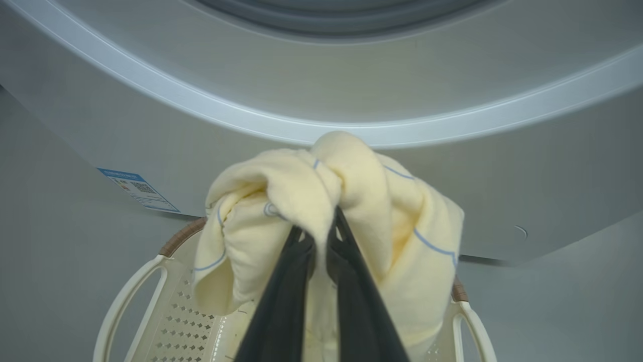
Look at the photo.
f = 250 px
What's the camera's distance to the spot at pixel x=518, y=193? 21.5 centimetres
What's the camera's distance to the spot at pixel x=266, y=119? 20.9 centimetres
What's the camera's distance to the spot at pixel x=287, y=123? 20.8 centimetres
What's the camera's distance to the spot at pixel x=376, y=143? 19.3 centimetres
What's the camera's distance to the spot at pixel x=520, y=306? 33.4 centimetres
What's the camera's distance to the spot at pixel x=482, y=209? 24.2 centimetres
